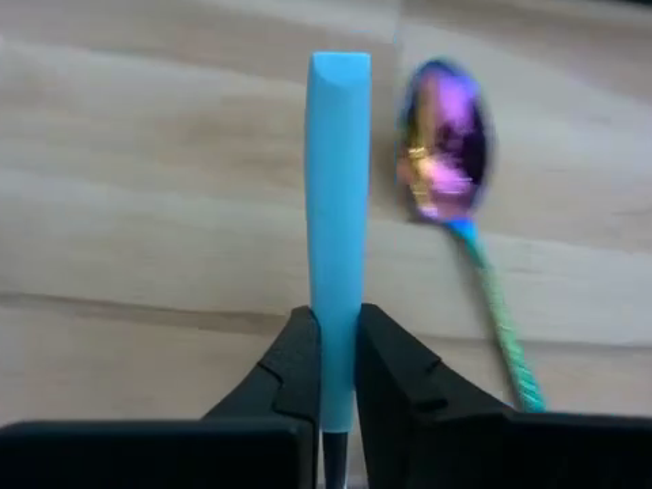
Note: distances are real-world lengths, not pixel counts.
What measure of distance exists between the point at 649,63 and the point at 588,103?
0.104 ft

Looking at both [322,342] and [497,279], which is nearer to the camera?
[322,342]

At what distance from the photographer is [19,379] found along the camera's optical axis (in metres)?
0.130

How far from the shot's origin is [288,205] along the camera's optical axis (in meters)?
0.150

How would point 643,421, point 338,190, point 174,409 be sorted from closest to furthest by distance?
point 643,421 < point 338,190 < point 174,409

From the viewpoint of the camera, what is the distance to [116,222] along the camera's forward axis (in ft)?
0.455

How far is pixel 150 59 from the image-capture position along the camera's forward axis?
144mm

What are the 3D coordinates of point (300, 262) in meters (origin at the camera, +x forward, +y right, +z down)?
(0.150, -0.009, 0.006)

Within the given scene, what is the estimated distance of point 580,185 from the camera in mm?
172

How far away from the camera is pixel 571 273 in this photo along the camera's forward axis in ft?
0.554

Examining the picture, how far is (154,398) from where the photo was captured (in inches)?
5.41

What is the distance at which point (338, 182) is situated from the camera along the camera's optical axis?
3.33 inches

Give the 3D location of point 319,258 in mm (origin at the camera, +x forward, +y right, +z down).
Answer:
(91, -1, 3)

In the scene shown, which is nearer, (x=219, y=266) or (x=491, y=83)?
(x=219, y=266)

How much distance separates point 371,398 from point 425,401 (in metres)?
0.014

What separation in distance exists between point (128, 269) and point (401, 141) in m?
0.098

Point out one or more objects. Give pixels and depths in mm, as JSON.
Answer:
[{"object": "iridescent spoon", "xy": [447, 143], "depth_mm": 145}, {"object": "flat light-blue handle", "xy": [338, 190], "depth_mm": 85}]
